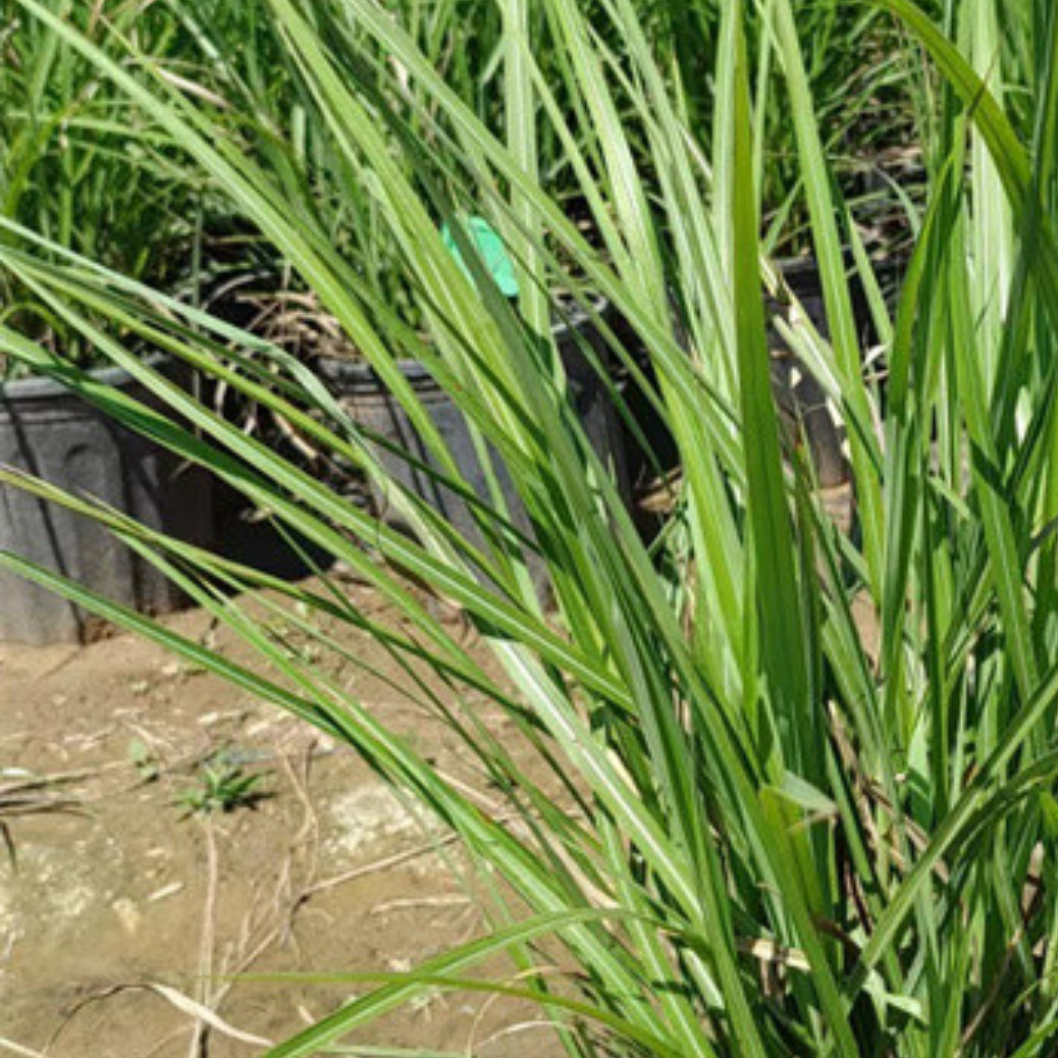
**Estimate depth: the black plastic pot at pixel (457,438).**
The range from the camera to the black plastic pot at pixel (457,438) is 290 cm.

